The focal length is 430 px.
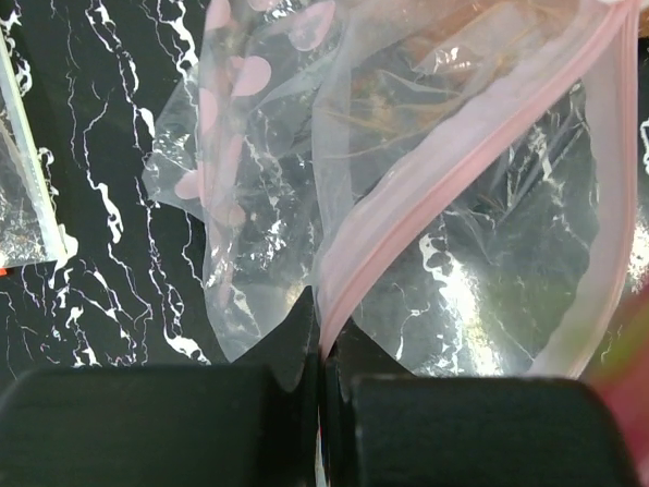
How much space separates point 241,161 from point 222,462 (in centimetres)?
30.5

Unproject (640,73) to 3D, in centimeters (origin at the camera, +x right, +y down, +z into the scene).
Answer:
(22.5, -12.1, 29.6)

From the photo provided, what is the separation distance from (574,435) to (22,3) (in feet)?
1.627

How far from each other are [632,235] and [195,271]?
327mm

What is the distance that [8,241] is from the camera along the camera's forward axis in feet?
1.148

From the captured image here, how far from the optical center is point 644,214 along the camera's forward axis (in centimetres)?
29.7

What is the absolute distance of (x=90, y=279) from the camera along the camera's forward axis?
365 mm

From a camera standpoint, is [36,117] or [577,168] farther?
[36,117]

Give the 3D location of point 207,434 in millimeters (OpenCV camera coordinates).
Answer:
(-9, 15, 34)

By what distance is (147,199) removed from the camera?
0.356 metres

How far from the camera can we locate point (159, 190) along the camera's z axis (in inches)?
13.87

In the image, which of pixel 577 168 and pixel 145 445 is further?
pixel 577 168

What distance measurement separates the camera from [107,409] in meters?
0.035

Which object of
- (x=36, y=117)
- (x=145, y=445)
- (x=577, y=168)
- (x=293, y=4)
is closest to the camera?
(x=145, y=445)

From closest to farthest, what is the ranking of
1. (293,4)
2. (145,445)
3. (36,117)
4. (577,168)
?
(145,445) → (577,168) → (293,4) → (36,117)

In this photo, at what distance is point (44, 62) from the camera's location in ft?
1.212

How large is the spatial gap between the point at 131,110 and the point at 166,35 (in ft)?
0.225

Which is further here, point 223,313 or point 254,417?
point 223,313

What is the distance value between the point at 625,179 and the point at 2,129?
19.10 inches

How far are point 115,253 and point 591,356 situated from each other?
1.249ft

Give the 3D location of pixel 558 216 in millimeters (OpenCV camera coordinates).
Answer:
(163, -19, 293)

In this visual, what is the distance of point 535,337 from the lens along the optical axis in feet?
0.988

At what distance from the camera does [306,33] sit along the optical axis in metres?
0.305
